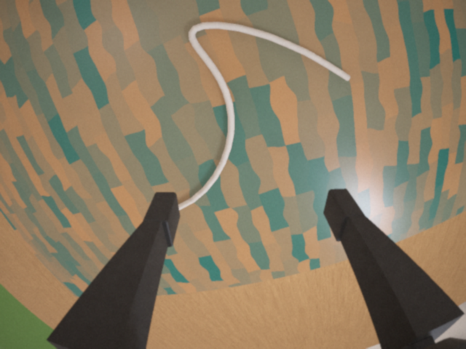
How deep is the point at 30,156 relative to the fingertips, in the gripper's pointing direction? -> The forward offset of the point at 30,156 from the gripper's fingertips along the gripper's axis is 5.2 inches.
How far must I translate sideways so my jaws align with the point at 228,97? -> Lining my fingers up with the point at 228,97 takes a sideways move of 0.5 inches left.
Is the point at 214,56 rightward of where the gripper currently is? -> No.
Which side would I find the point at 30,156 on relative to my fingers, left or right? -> From the hand's current position, the point at 30,156 is to the left.
